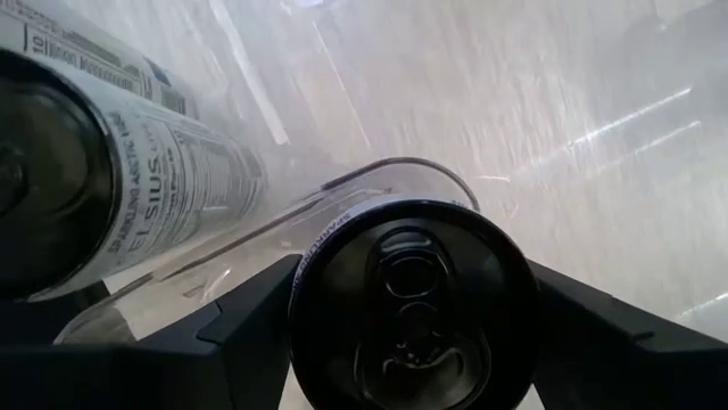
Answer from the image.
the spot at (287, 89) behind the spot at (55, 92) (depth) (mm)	154
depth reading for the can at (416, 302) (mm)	81
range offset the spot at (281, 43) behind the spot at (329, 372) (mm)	154
